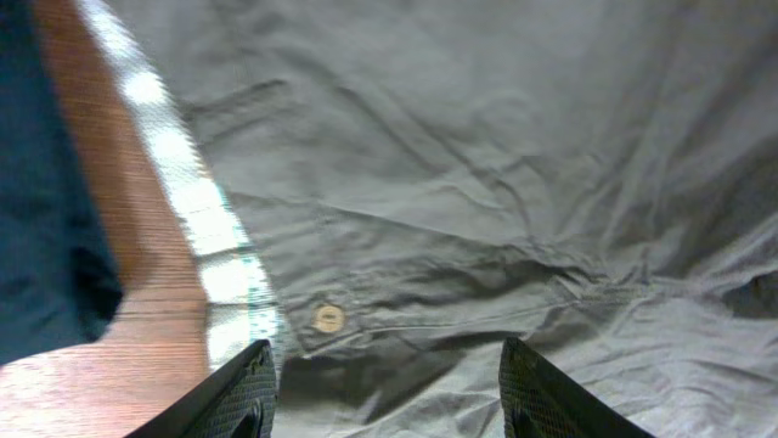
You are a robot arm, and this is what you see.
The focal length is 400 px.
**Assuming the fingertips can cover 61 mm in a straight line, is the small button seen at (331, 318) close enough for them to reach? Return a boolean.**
false

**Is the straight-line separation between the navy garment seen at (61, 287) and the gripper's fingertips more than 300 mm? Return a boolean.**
false

